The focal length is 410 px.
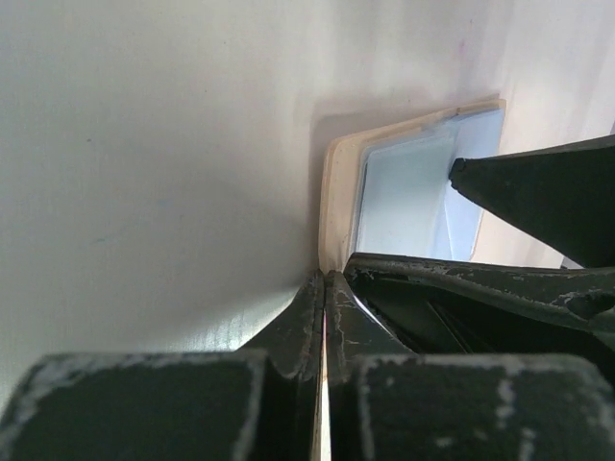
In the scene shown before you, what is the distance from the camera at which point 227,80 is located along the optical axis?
0.10 metres

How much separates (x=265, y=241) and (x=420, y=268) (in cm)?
4.8

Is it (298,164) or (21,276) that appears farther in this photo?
(298,164)

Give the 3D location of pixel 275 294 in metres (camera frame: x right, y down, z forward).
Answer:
(-0.011, 0.022, 0.143)

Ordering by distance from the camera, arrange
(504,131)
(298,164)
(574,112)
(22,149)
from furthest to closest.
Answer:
(574,112)
(504,131)
(298,164)
(22,149)

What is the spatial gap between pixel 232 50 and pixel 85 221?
0.05 meters

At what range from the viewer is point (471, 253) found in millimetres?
278

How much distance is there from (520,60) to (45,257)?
0.847ft

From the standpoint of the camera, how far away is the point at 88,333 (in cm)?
9.8

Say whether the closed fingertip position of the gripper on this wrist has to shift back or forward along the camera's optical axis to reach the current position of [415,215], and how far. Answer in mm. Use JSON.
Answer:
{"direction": "forward", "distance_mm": 45}

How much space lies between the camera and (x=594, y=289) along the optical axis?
0.09 metres

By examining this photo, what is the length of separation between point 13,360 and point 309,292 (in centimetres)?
6.9

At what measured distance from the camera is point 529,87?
26.6 centimetres

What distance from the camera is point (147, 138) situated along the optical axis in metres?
0.09

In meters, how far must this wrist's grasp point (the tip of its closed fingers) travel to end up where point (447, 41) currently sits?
0.11

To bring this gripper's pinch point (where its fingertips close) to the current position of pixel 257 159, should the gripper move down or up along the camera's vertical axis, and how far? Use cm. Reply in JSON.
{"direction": "up", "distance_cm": 3.8}

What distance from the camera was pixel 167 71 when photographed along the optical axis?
0.299 ft

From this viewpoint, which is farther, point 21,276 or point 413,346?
point 413,346

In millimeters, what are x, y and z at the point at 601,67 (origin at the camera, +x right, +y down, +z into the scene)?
(302, -168, 405)

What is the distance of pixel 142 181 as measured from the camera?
0.313 ft

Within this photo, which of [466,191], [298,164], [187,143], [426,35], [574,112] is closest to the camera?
[187,143]

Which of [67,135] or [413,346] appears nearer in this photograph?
[67,135]

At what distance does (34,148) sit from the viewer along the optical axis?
7.8 centimetres

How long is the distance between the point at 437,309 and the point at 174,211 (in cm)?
7.8

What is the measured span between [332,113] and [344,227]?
4.1cm

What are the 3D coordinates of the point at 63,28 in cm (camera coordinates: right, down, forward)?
(-4.3, -3.6, 7.5)

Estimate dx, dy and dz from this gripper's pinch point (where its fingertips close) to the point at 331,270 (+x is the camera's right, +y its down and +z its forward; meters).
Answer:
(0.002, -0.004, 0.003)
